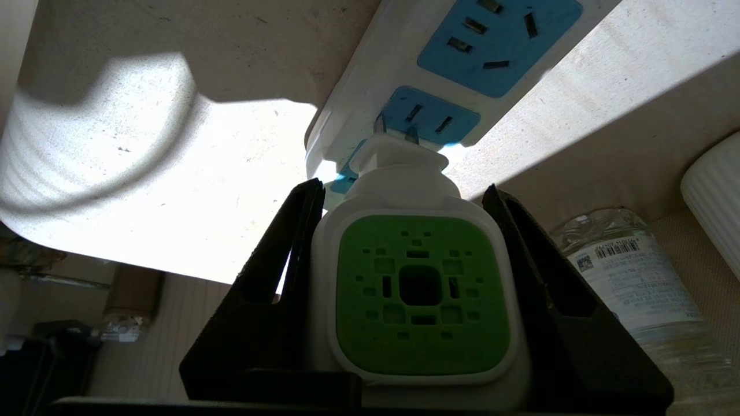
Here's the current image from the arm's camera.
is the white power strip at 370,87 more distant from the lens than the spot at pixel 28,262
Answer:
No
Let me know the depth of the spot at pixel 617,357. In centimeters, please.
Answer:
6.8 centimeters
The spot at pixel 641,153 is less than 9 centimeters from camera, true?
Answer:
No
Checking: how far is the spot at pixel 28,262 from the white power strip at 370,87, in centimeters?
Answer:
171.7 centimeters
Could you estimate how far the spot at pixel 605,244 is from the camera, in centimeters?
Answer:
23.7 centimeters
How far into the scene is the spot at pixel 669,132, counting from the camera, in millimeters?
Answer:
193 millimeters
